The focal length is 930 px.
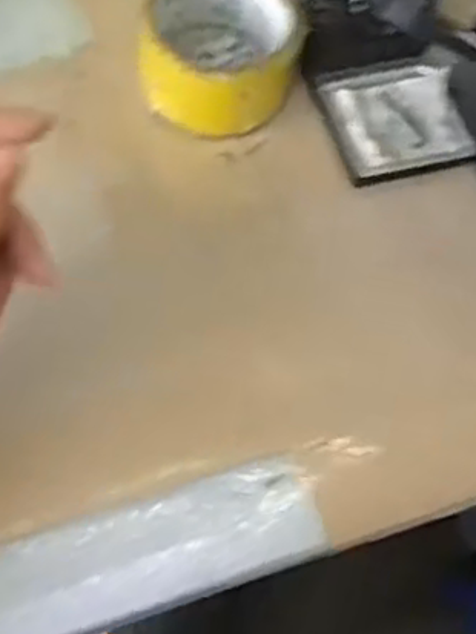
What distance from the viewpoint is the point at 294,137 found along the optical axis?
0.55 m

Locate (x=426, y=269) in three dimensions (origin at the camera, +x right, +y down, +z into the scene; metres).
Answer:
(0.099, -0.024, 0.513)

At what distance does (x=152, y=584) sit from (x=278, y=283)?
174 millimetres

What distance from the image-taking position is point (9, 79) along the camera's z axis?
543 mm

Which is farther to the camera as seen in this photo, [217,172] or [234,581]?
[217,172]

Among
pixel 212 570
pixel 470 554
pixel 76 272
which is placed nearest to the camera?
pixel 212 570

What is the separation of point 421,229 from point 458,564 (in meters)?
0.29

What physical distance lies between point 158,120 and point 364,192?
0.12 meters

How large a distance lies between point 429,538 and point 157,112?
1.166 feet

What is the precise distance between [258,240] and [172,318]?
0.07 metres

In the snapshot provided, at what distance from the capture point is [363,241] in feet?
1.69

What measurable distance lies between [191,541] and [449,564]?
314 millimetres

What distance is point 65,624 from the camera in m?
0.41

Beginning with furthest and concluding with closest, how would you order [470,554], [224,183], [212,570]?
[470,554] > [224,183] > [212,570]

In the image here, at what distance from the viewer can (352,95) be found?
54.7 cm

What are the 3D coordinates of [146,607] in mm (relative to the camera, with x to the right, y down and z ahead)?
(-42, 133, 415)

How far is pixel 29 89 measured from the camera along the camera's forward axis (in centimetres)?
54.1

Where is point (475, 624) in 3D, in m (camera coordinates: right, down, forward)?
(0.171, 0.221, 0.667)

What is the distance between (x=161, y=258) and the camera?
498 mm

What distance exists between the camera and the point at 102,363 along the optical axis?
1.548ft

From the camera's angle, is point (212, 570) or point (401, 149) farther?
point (401, 149)

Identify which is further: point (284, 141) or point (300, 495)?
point (284, 141)

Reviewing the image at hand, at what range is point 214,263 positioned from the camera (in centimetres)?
50.2
